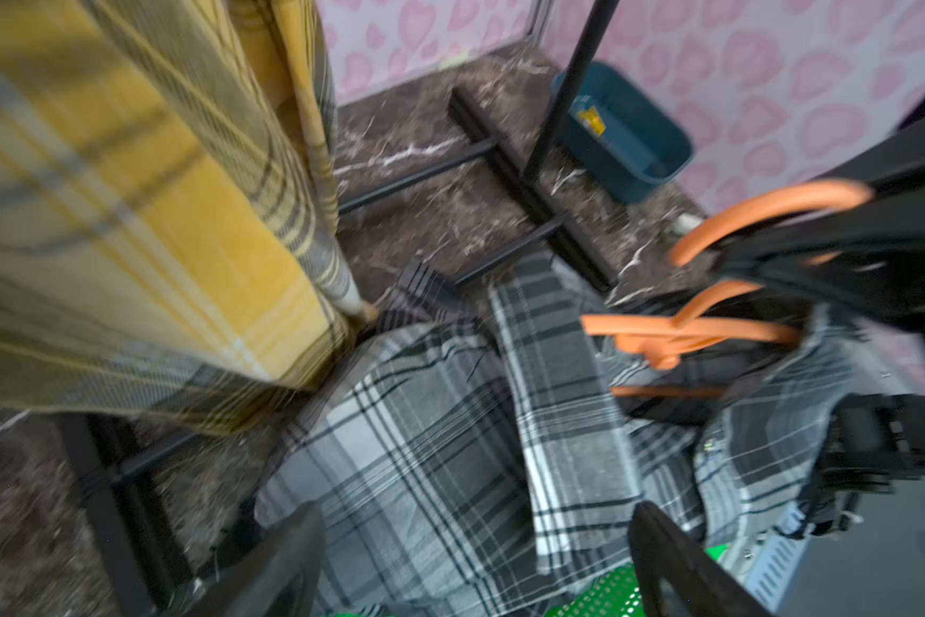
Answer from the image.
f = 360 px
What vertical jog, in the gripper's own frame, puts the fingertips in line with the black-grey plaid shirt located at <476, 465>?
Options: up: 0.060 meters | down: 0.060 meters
down: 0.060 meters
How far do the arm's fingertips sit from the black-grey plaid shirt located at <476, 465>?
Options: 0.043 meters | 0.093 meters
0.093 meters
